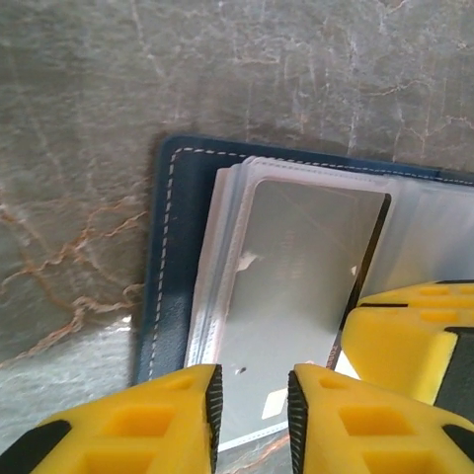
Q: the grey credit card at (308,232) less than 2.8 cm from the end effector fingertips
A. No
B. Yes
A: A.
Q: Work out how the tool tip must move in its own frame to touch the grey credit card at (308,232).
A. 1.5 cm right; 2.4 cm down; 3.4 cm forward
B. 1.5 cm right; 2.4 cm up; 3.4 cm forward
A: B.
